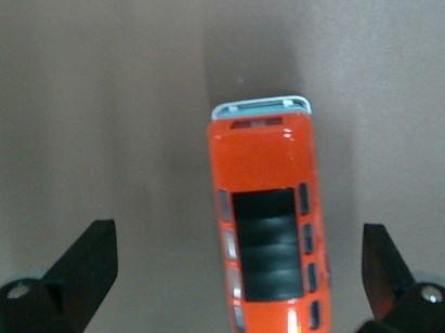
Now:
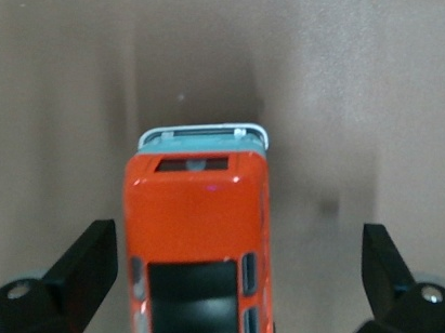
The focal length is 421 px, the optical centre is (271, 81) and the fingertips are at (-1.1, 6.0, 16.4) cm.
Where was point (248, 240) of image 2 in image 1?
[301, 173]
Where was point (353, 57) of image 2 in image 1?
[372, 38]
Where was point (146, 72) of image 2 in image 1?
[212, 63]
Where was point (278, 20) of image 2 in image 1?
[311, 14]
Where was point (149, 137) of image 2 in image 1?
[219, 111]
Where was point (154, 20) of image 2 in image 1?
[215, 21]
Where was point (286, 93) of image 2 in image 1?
[321, 71]
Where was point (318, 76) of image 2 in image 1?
[346, 55]
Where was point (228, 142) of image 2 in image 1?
[280, 109]
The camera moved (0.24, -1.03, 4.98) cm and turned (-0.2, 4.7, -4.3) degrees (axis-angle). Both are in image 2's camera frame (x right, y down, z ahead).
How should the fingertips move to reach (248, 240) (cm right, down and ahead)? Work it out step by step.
Match in image 1: (301, 173)
Lens distortion: small
Corrected for the turn = (301, 173) rotated by (0.2, -4.7, 4.3) degrees = (260, 172)
Parallax in y = 172 - 240 = -68 px
Pixels from centre = 172 - 81 = 91 px
Depth = (focal length * move down - pixels from centre * move ahead) / parallax = (421 * (-1.03) - 91 * 4.98) / (-68) = (-433.63 - 453.18) / (-68) = -886.81 / (-68) = 13.0 cm
Right of the camera = (x - centre x) * depth / focal length = (248 - 271) * 13.0 / 421 = -0.7 cm
Down from the camera = (y - centre y) * depth / focal length = (240 - 81) * 13.0 / 421 = 4.9 cm
Offset = (right, down, depth) - fingertips = (-0.7, 4.9, 13.0) - (-1.1, 6.0, 16.4) = (0.4, -1.1, -3.4) cm
Between the fingers? maybe
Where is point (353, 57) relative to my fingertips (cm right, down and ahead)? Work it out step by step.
Match in image 1: (372, 38)
Lens distortion: small
Corrected for the turn = (372, 38) rotated by (0.2, -4.7, 4.3) degrees = (339, 44)
Parallax in x = 339 - 353 = -14 px
Pixels from centre = 339 - 271 = 68 px
Depth = (focal length * move right - pixels from centre * move ahead) / parallax = (421 * 0.24 - 68 * 4.98) / (-14) = (101.04 - 338.64) / (-14) = -237.6 / (-14) = 17.0 cm
Right of the camera = (x - centre x) * depth / focal length = (353 - 271) * 17.0 / 421 = 3.3 cm
Down from the camera = (y - centre y) * depth / focal length = (57 - 81) * 17.0 / 421 = -1.0 cm
Offset = (right, down, depth) - fingertips = (3.3, -1.0, 17.0) - (-1.1, 6.0, 16.4) = (4.4, -7.0, 0.6) cm
Between the fingers? no
